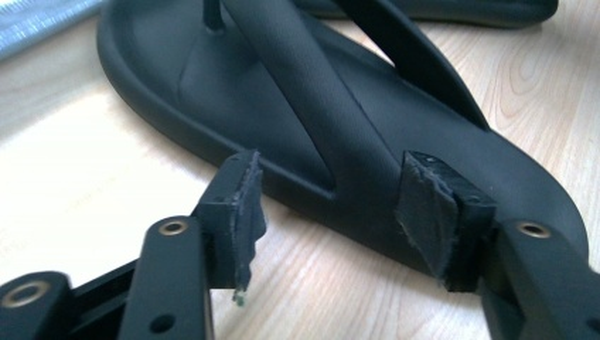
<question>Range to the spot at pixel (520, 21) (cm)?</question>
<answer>26.3 cm</answer>
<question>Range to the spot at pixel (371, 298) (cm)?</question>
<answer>14.3 cm</answer>
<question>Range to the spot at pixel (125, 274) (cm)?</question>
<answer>6.9 cm</answer>
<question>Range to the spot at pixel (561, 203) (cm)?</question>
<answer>15.5 cm</answer>
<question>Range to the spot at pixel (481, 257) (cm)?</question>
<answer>7.4 cm</answer>
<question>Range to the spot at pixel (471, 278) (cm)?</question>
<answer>7.6 cm</answer>
